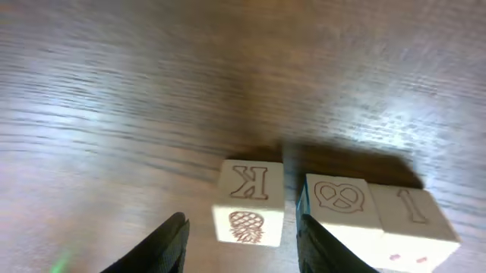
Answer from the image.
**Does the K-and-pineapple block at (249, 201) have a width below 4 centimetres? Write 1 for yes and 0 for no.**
1

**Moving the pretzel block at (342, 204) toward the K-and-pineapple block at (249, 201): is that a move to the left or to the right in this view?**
left

